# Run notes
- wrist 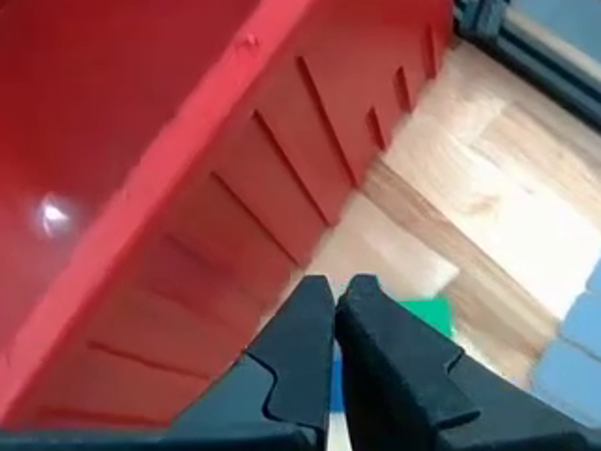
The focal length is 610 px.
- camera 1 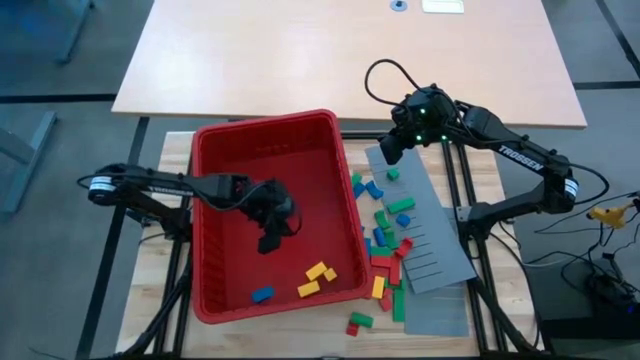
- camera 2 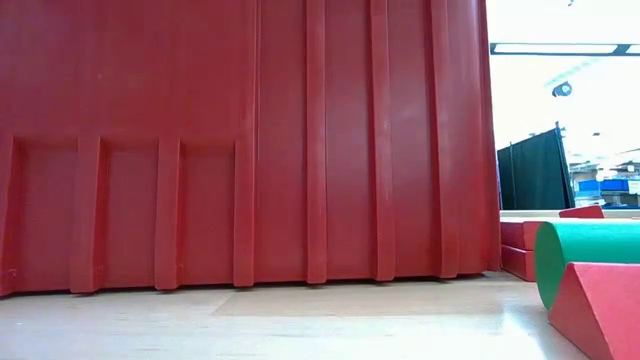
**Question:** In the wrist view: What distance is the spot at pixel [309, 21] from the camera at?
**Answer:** 21.5 cm

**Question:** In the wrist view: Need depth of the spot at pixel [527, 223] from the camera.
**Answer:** 38.0 cm

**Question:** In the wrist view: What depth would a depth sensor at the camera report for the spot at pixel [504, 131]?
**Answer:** 40.4 cm

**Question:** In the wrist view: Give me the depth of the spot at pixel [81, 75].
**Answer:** 49.5 cm

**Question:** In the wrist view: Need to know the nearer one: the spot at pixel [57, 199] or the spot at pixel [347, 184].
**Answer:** the spot at pixel [347, 184]

